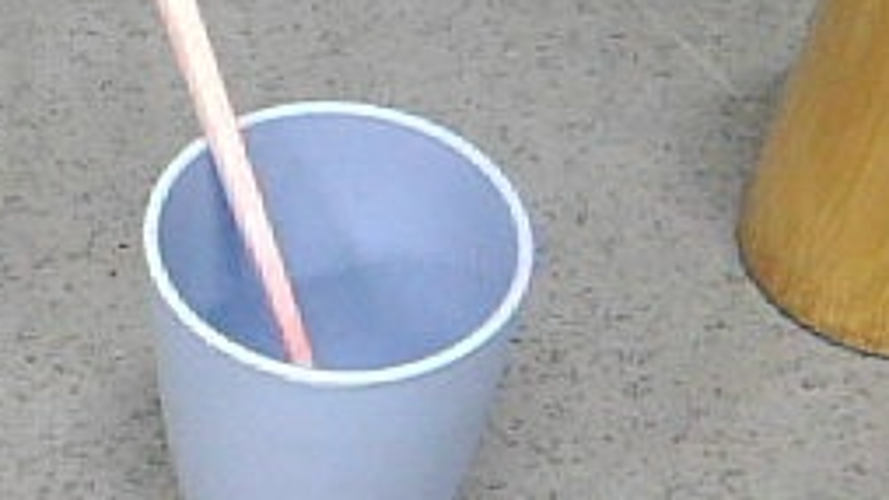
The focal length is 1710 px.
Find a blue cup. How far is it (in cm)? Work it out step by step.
Location: (320, 470)
Edge pixels: (158, 376), (510, 339)
Apparent size = sqrt((510 - 158)^2 + (376 - 339)^2) = 354 px
Physical size ≈ 7.2 cm
Distance = focal length * physical size / apparent size = 1710 * 7.2 / 354 = 34.8 cm
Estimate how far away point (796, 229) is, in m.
0.458
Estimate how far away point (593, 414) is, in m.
0.449
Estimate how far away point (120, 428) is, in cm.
44.2
